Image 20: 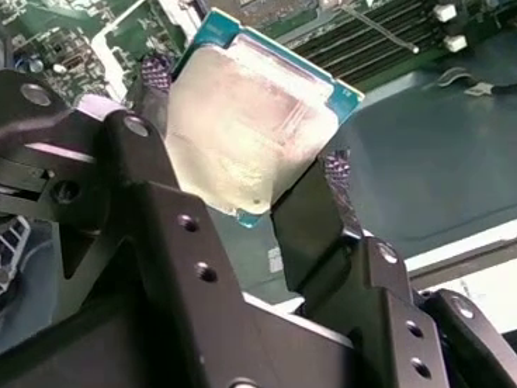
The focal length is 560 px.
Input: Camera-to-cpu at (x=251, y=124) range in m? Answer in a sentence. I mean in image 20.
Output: Measured from the camera, the cpu at (x=251, y=124) is 0.140 meters away.
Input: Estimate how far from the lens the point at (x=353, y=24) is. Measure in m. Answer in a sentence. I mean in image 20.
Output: The point at (x=353, y=24) has a depth from the camera of 0.321 meters.
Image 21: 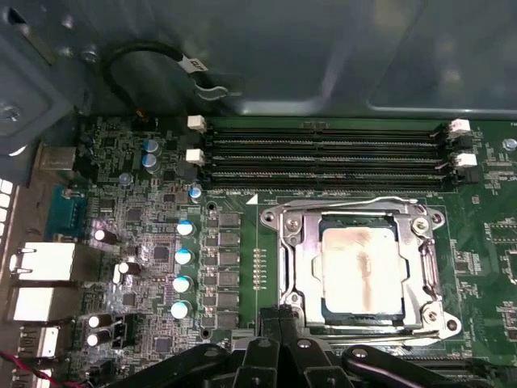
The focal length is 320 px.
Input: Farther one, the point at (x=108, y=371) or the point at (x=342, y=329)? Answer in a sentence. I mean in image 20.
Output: In terms of distance to the camera, between the point at (x=108, y=371) and the point at (x=342, y=329) the larger belongs to the point at (x=342, y=329).
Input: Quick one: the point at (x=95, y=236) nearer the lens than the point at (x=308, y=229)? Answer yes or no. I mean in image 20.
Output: yes
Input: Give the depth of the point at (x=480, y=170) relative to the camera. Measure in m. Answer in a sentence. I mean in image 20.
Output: The distance between the lens and the point at (x=480, y=170) is 0.264 meters.
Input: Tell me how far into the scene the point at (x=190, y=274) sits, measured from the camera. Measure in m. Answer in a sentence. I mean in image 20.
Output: The picture puts the point at (x=190, y=274) at a depth of 0.077 meters.
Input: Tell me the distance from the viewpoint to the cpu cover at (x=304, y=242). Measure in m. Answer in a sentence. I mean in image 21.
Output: The cpu cover at (x=304, y=242) appears at a camera distance of 0.168 meters.
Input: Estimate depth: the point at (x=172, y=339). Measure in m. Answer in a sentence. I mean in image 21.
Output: The point at (x=172, y=339) has a depth from the camera of 0.161 meters.
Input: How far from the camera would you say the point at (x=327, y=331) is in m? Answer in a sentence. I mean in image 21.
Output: Judging by eye, the point at (x=327, y=331) is 0.160 meters from the camera.
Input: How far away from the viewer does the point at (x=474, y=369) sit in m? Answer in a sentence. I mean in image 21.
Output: The distance between the camera and the point at (x=474, y=369) comes out to 0.155 meters.
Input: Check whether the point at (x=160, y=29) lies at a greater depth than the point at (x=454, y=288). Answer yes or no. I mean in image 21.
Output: no
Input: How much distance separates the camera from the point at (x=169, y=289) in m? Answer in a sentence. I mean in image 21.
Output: The depth of the point at (x=169, y=289) is 0.167 meters.
